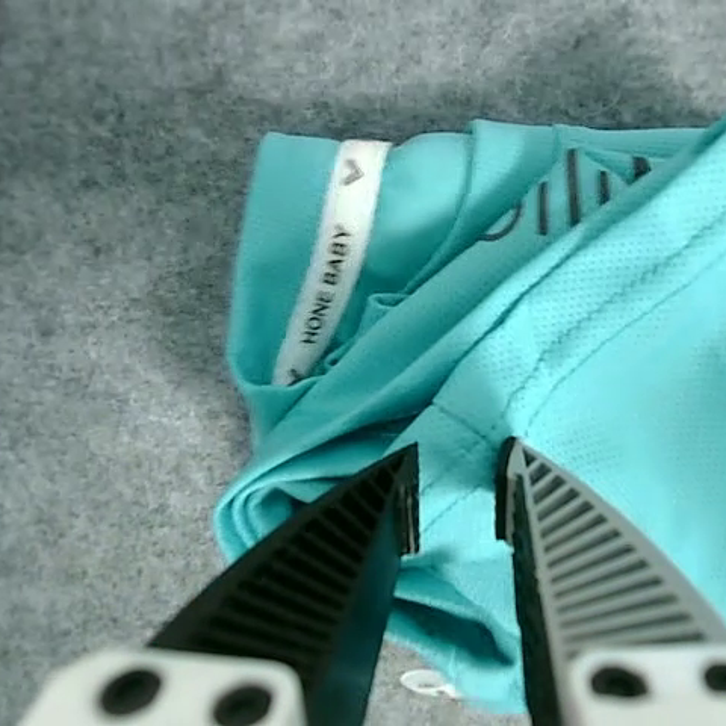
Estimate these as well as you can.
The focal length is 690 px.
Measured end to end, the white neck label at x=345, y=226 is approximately 52 mm.
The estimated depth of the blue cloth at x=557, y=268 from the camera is 126 mm.
